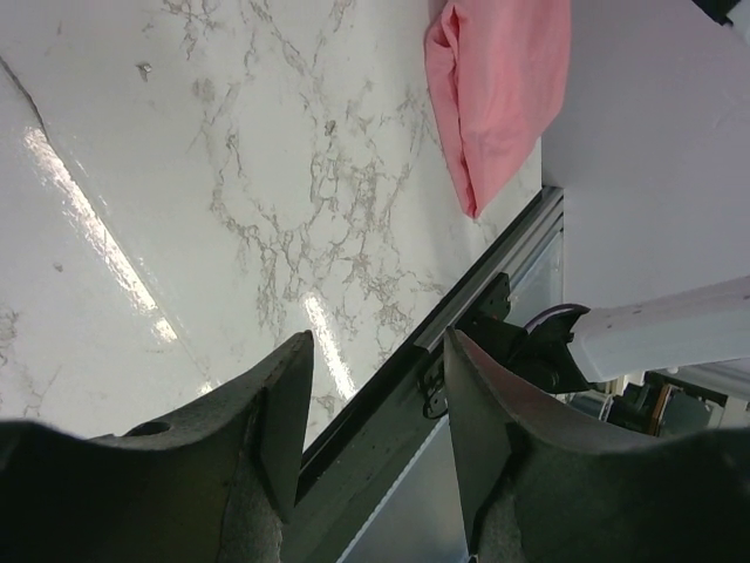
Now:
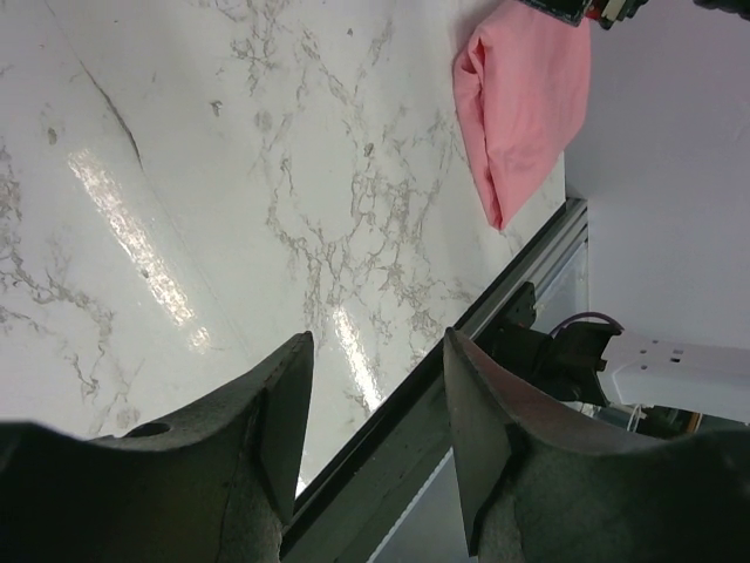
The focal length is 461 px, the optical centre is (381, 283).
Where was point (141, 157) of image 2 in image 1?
[46, 127]
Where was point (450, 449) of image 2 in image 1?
[420, 447]
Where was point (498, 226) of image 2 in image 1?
[472, 214]
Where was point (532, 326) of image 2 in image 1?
[506, 319]
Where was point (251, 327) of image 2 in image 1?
[194, 326]
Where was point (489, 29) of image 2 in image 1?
[464, 0]
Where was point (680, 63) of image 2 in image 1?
[661, 47]
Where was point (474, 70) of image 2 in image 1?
[447, 44]
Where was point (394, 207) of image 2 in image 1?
[359, 192]
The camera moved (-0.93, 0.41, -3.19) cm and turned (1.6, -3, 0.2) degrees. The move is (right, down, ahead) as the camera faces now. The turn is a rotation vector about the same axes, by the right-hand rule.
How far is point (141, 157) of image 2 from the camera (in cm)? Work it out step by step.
Same point in image 1: (46, 127)
Lens distortion: small
With the camera's turn undone = (46, 127) rotated by (-1.6, 3, -0.2) degrees = (84, 147)
Disparity in x = 84 - 141 = -57 px
Pixels from centre = 84 - 381 = -297 px
Depth = (focal length × move right - pixels from centre × move ahead) / disparity = (461 × (-0.93) - (-297) × (-3.19)) / (-57) = (-428.73 - 947.43) / (-57) = -1376.16 / (-57) = 24.1 cm
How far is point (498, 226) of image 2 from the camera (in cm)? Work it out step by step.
Same point in image 1: (472, 214)
Lens distortion: small
With the camera's turn undone = (472, 214) rotated by (-1.6, 3, -0.2) degrees = (497, 226)
Disparity in x = 497 - 498 = -1 px, too small to triangulate
Depth ≈ 52.1 cm
